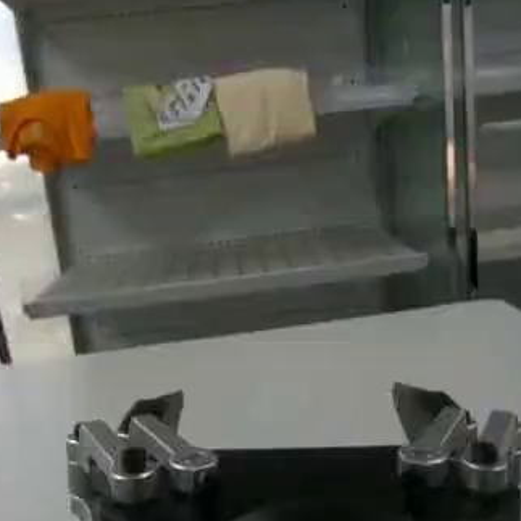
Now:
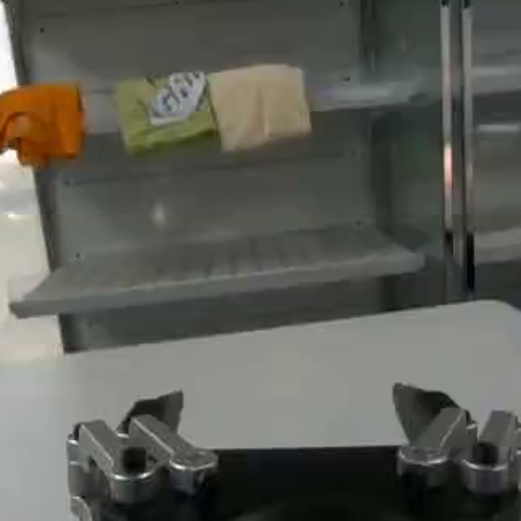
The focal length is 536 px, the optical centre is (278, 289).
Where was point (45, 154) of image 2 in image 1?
[57, 159]
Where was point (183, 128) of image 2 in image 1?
[190, 132]
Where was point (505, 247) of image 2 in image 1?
[508, 245]
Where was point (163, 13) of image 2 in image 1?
[170, 18]
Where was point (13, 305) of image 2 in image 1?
[26, 306]
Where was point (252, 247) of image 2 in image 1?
[258, 247]
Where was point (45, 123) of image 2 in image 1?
[57, 130]
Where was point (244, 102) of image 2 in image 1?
[249, 106]
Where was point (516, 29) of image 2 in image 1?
[519, 29]
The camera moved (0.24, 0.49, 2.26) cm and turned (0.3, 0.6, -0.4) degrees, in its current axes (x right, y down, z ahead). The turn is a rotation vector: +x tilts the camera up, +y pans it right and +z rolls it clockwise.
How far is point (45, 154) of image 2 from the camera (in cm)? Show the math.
Same point in image 1: (57, 159)
Lens distortion: small
Corrected for the turn = (57, 159) rotated by (-0.3, -0.6, 0.4) degrees = (52, 160)
Shift in x = 52 − 45 = 7 px, too small to triangulate
Depth ≈ 106.5 cm
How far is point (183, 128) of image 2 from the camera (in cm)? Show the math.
Same point in image 1: (190, 132)
Lens distortion: small
Corrected for the turn = (190, 132) rotated by (-0.3, -0.6, 0.4) degrees = (185, 134)
Shift in y = 134 − 128 = 6 px, too small to triangulate
Depth ≈ 106.8 cm
